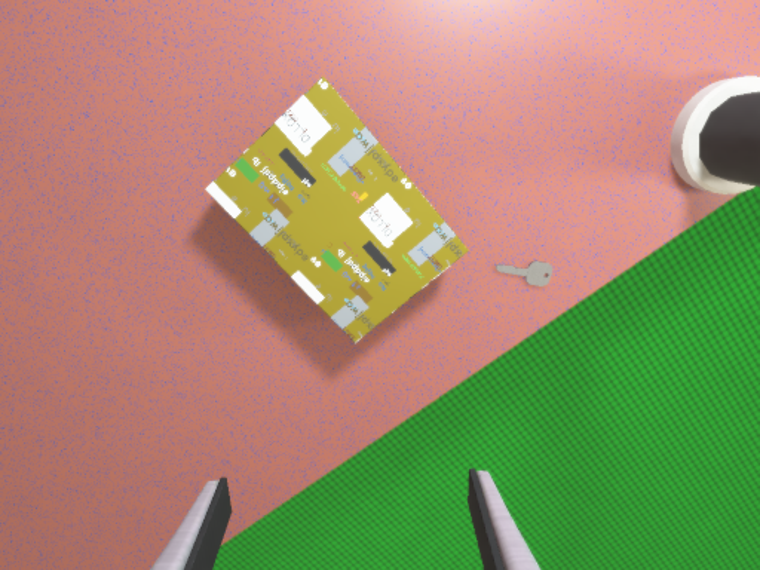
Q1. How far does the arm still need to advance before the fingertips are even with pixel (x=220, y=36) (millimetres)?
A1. 308

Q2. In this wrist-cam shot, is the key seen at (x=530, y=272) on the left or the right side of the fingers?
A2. right

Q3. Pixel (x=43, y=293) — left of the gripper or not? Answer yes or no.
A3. yes

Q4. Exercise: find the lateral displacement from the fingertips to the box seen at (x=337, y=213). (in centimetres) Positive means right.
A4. -1.7

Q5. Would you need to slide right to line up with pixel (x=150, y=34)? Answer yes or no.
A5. no

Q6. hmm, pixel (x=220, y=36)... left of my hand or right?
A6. left

